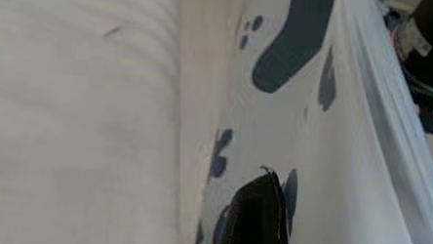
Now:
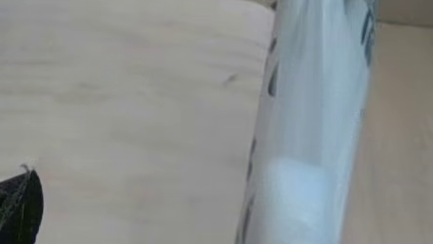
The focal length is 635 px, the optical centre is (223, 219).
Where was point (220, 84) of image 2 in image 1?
[103, 36]
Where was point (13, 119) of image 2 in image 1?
out of view
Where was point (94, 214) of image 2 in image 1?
out of view
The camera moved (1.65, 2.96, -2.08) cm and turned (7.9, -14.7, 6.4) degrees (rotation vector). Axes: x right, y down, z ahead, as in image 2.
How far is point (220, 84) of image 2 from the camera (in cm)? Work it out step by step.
In image 1: (103, 36)
Lens distortion: small
Corrected for the turn = (103, 36) rotated by (-7.9, 14.7, -6.4) degrees = (254, 135)
Disparity in y = 135 - 84 = 51 px
Pixels from centre = 135 - 219 = -84 px
Depth = (focal length * move down - pixels from centre * move ahead) / disparity = (635 * 2.96 - (-84) * (-2.08)) / 51 = (1879.6 - 174.72) / 51 = 1704.88 / 51 = 33.4 cm
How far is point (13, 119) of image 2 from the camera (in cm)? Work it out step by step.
In image 1: out of view, so can't triangulate
Depth by eye ~ 30.7 cm
